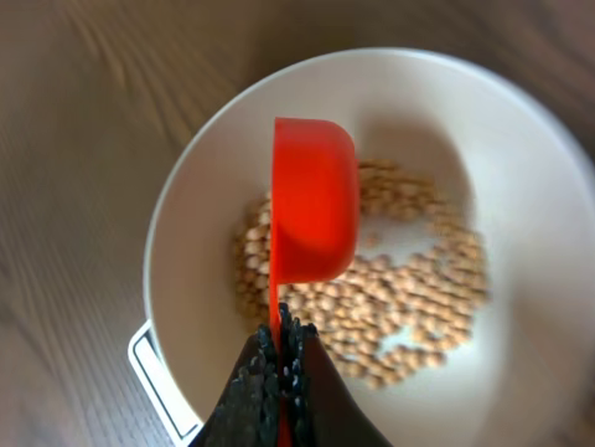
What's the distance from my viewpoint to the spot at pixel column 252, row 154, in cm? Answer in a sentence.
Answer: The spot at pixel column 252, row 154 has a depth from the camera of 20.4 cm.
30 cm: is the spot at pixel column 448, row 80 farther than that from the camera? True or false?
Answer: False.
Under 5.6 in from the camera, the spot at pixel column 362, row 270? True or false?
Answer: False.
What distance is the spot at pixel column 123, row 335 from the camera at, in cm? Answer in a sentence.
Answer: The z-distance from the camera to the spot at pixel column 123, row 335 is 28.1 cm.
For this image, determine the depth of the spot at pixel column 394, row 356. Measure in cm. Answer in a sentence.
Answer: In camera coordinates, the spot at pixel column 394, row 356 has a depth of 18.9 cm.
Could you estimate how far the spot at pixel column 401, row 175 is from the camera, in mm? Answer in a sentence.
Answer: The spot at pixel column 401, row 175 sits 210 mm from the camera.
